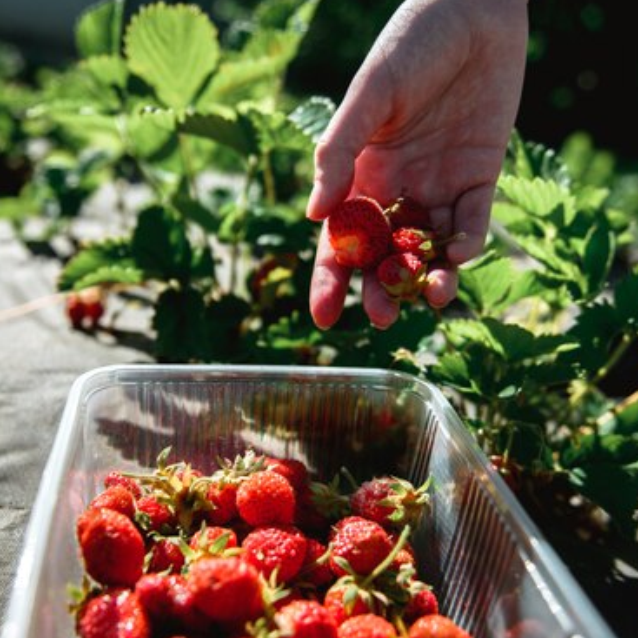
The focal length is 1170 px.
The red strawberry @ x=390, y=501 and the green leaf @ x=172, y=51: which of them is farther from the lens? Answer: green leaf
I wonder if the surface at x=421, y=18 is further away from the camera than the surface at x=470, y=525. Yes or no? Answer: Yes
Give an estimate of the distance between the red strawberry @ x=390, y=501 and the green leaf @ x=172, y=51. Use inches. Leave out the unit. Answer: 10.6
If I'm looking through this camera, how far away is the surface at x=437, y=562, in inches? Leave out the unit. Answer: 18.2
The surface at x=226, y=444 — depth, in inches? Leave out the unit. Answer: 19.7
